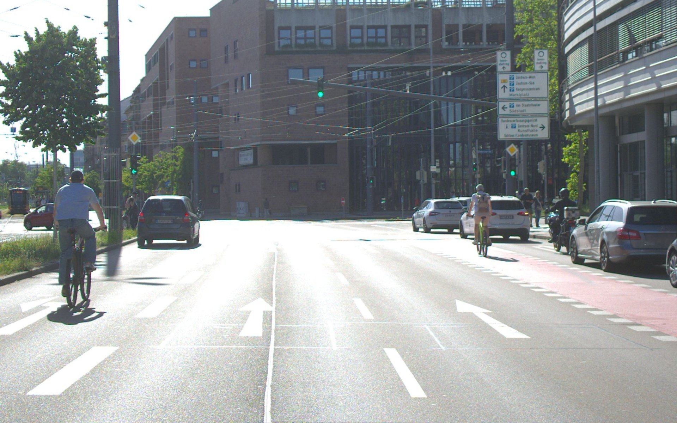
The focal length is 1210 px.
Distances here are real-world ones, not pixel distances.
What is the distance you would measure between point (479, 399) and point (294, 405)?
1.42 metres

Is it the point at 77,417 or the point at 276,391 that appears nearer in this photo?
the point at 77,417

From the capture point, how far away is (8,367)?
1069 centimetres

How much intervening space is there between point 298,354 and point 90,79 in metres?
21.2

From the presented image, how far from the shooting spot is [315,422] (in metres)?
8.31

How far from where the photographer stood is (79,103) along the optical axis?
31946mm

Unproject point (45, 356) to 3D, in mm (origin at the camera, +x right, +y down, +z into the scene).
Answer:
(-2753, 1402, 11428)

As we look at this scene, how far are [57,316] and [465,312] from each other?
5.39 m

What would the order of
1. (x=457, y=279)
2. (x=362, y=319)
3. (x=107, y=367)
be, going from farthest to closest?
(x=457, y=279) → (x=362, y=319) → (x=107, y=367)

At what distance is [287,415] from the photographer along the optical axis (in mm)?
8546

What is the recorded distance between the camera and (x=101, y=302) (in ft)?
55.6

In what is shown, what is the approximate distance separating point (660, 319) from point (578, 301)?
2629 millimetres

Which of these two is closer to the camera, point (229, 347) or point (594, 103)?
point (229, 347)

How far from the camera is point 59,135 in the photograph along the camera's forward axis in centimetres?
3202

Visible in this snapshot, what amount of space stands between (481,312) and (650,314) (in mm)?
2242

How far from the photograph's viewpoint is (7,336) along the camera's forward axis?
1304 cm

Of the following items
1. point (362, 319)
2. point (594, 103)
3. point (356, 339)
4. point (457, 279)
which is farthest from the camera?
point (594, 103)

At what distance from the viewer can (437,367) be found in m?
10.9

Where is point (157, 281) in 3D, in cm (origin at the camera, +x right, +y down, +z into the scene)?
(-316, 130, 2135)

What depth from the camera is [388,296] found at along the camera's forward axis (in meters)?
18.7

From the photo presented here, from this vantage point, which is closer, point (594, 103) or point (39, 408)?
point (39, 408)

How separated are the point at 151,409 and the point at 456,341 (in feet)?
16.5

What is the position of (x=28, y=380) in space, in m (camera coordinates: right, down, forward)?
(-2.56, 1.44, 10.06)
